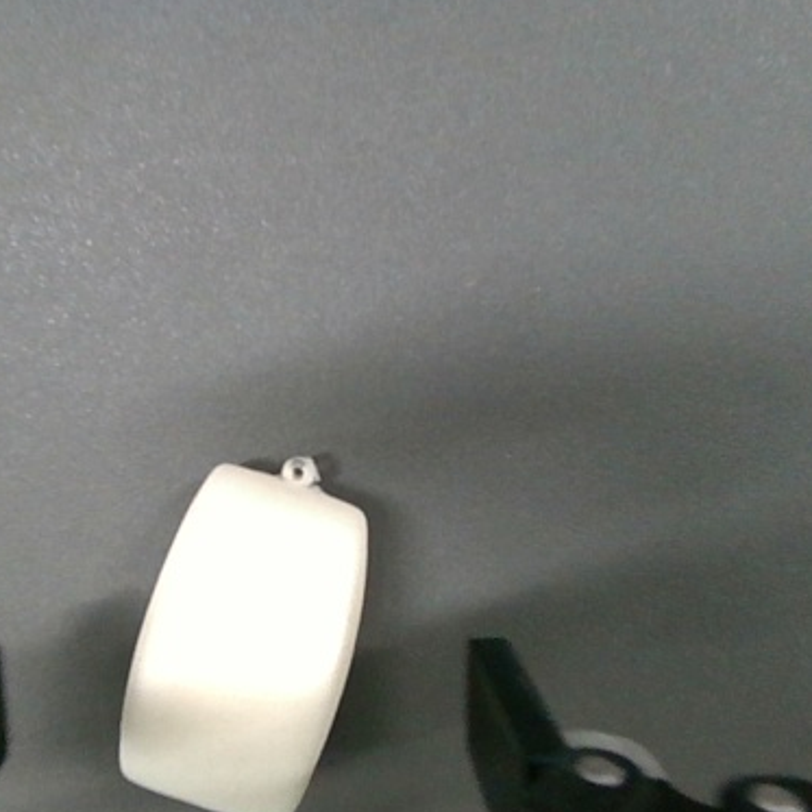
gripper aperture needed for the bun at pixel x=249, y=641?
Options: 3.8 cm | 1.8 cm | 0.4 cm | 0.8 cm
3.8 cm
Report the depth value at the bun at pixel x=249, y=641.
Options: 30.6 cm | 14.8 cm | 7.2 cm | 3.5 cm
14.8 cm
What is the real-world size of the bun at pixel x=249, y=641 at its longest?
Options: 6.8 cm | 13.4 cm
6.8 cm
